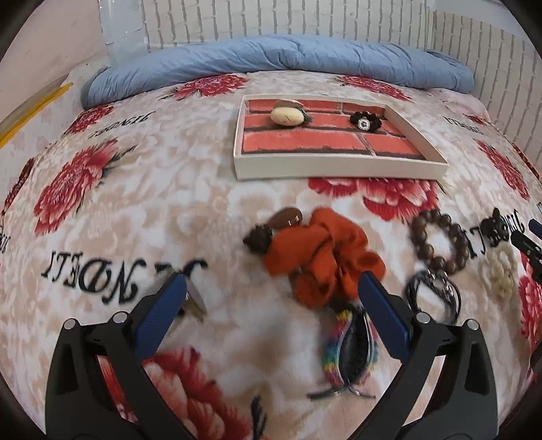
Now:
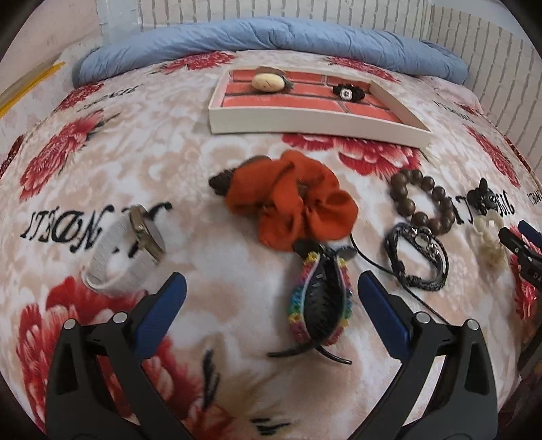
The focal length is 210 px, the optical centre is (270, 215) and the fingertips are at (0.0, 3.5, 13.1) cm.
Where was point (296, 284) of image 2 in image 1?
[331, 338]
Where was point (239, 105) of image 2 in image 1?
[264, 152]
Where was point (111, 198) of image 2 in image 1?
[140, 250]
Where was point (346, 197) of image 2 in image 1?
[375, 258]
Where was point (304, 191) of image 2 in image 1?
[335, 248]
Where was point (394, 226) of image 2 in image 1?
[414, 273]
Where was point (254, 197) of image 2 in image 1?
[293, 265]
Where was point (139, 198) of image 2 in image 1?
[170, 252]
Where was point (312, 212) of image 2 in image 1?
[345, 274]
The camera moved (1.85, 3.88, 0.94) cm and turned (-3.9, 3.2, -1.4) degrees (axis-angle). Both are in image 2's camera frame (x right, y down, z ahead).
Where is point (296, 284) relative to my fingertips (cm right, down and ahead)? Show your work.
In image 1: (331, 338)
Lens distortion: too large to triangulate
Estimated depth ~ 13.9 cm
Right of the camera ~ 1.8 cm
Down from the camera ~ 4.8 cm
Offset = (right, down, depth) - fingertips = (1.8, 4.8, 13.9) - (0.0, 3.5, 13.1) = (1.8, 1.3, 0.8) cm
Between the fingers? maybe
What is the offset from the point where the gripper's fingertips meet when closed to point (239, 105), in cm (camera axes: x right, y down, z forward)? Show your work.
In image 1: (264, 152)
Lens distortion: too large to triangulate
Estimated depth ~ 28.6 cm
Right of the camera ~ -4.7 cm
Down from the camera ~ -16.7 cm
Offset = (right, down, depth) - fingertips = (-4.7, -16.7, 28.6) - (0.0, 3.5, 13.1) = (-4.7, -20.2, 15.5) cm
Between the fingers? no
